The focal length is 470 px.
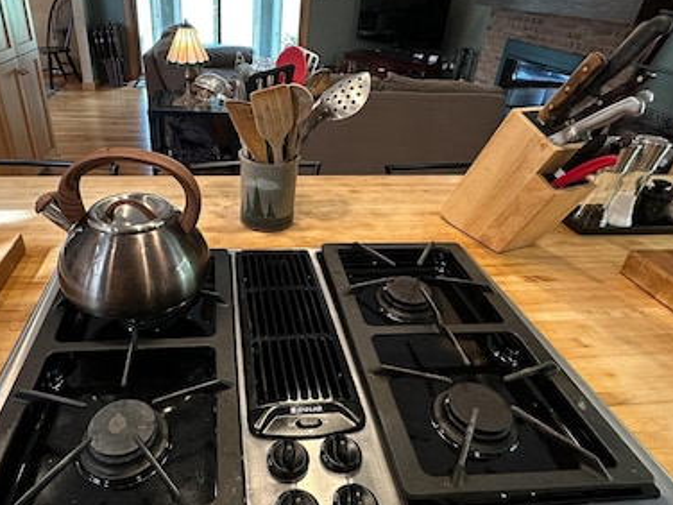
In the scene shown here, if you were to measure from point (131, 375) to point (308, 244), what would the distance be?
441mm

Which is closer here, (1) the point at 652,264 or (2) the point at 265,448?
(2) the point at 265,448

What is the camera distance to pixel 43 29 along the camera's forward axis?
5469 millimetres

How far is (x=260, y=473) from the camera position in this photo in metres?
0.49

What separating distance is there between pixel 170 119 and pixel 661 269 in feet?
9.47

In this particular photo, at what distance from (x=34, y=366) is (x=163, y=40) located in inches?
166

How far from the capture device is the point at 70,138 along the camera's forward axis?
3.78 meters

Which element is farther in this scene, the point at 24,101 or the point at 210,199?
the point at 24,101

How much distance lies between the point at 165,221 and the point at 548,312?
0.64 meters

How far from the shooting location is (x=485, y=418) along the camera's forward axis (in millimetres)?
573

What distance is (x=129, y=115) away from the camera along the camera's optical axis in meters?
4.50

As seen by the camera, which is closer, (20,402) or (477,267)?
(20,402)

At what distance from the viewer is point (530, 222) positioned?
948mm

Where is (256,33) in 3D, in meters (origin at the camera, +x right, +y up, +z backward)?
(-1.27, 3.36, -7.06)

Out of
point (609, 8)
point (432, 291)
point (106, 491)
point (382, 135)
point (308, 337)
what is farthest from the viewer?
point (609, 8)

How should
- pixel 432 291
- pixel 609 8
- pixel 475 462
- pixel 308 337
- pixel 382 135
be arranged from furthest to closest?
pixel 609 8 → pixel 382 135 → pixel 432 291 → pixel 308 337 → pixel 475 462

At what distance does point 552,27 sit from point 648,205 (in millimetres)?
3837

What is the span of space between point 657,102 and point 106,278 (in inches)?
151

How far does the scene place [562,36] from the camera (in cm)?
423

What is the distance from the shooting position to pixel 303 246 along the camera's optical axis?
91 centimetres

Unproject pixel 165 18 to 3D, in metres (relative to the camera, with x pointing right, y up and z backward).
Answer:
(-2.52, 3.40, -6.49)

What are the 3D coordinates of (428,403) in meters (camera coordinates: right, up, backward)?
(0.11, -0.19, -0.62)

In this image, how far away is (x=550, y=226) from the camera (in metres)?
0.99
